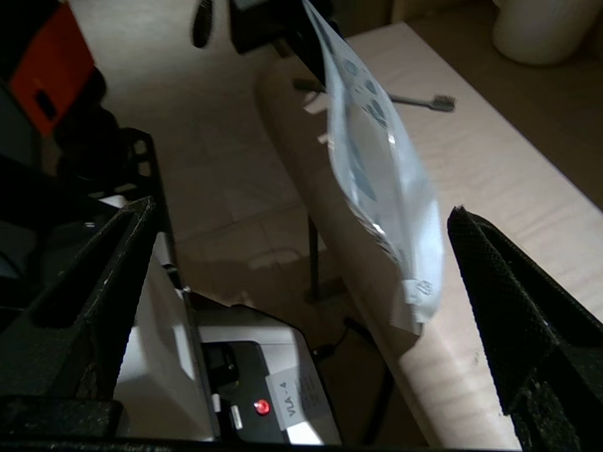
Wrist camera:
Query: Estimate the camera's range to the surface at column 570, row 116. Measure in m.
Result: ~0.434 m
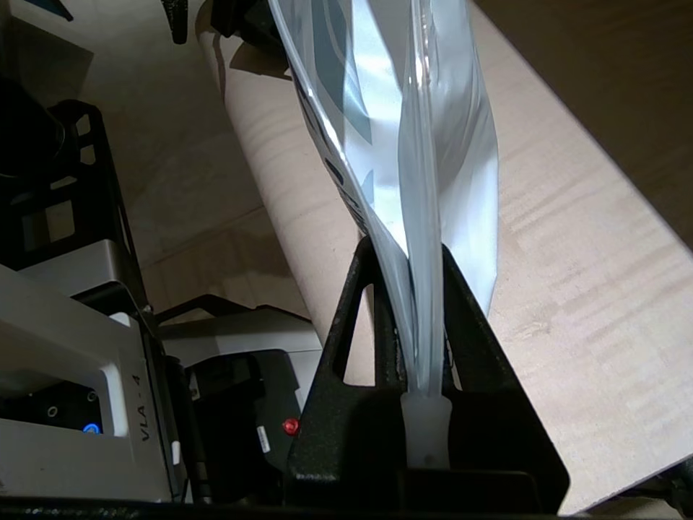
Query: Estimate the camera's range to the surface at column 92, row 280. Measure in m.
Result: ~0.471 m
